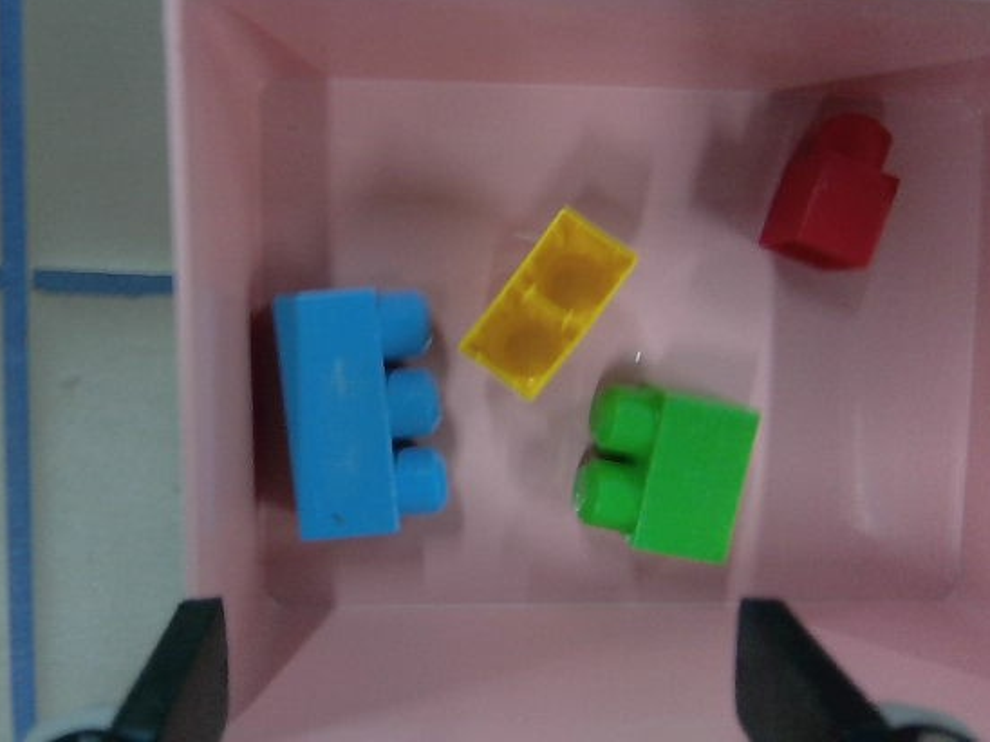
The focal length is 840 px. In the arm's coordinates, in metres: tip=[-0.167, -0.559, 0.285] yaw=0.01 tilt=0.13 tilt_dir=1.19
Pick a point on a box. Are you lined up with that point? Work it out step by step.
Box: at (387, 123)
Going straight down, the gripper lands at: (431, 446)
Error right in the picture ~ -0.016 m
Error up in the picture ~ 0.146 m
Picture right, in the arm's axes = (cos(yaw), sin(yaw)) = (cos(0.01), sin(0.01)) = (1.000, 0.010)
Picture up, in the arm's axes = (-sin(yaw), cos(yaw)) = (-0.010, 1.000)
Move = error right * picture right + error up * picture up = -0.016 * (1.000, 0.010) + 0.146 * (-0.010, 1.000) = (-0.017, 0.146) m
Target = tip + move = (-0.167, -0.559) + (-0.017, 0.146) = (-0.184, -0.413) m
Distance to move = sqrt((-0.017)**2 + 0.146**2) = 0.147 m
Lined up (within 0.02 m)? 0.147 >= 0.02, so no
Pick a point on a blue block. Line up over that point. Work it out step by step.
Blue block: at (351, 407)
Going straight down, the gripper lands at: (431, 446)
Error right in the picture ~ -0.034 m
Error up in the picture ~ 0.020 m
Picture right, in the arm's axes = (cos(yaw), sin(yaw)) = (cos(0.01), sin(0.01)) = (1.000, 0.010)
Picture up, in the arm's axes = (-sin(yaw), cos(yaw)) = (-0.010, 1.000)
Move = error right * picture right + error up * picture up = -0.034 * (1.000, 0.010) + 0.020 * (-0.010, 1.000) = (-0.034, 0.020) m
Target = tip + move = (-0.167, -0.559) + (-0.034, 0.020) = (-0.201, -0.539) m
Distance to move = sqrt((-0.034)**2 + 0.020**2) = 0.039 m
Lined up already (within 0.02 m)? 0.039 >= 0.02, so no
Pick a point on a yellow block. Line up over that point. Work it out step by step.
Yellow block: at (568, 280)
Going straight down, the gripper lands at: (431, 446)
Error right in the picture ~ 0.060 m
Error up in the picture ~ 0.070 m
Picture right, in the arm's axes = (cos(yaw), sin(yaw)) = (cos(0.01), sin(0.01)) = (1.000, 0.010)
Picture up, in the arm's axes = (-sin(yaw), cos(yaw)) = (-0.010, 1.000)
Move = error right * picture right + error up * picture up = 0.060 * (1.000, 0.010) + 0.070 * (-0.010, 1.000) = (0.059, 0.071) m
Target = tip + move = (-0.167, -0.559) + (0.059, 0.071) = (-0.108, -0.488) m
Distance to move = sqrt(0.059**2 + 0.071**2) = 0.092 m
Lined up already (within 0.02 m)? 0.092 >= 0.02, so no
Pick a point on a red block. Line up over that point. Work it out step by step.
Red block: at (837, 192)
Going straight down, the gripper lands at: (431, 446)
Error right in the picture ~ 0.175 m
Error up in the picture ~ 0.106 m
Picture right, in the arm's axes = (cos(yaw), sin(yaw)) = (cos(0.01), sin(0.01)) = (1.000, 0.010)
Picture up, in the arm's axes = (-sin(yaw), cos(yaw)) = (-0.010, 1.000)
Move = error right * picture right + error up * picture up = 0.175 * (1.000, 0.010) + 0.106 * (-0.010, 1.000) = (0.174, 0.108) m
Target = tip + move = (-0.167, -0.559) + (0.174, 0.108) = (0.007, -0.451) m
Distance to move = sqrt(0.174**2 + 0.108**2) = 0.205 m
Lined up already (within 0.02 m)? 0.205 >= 0.02, so no
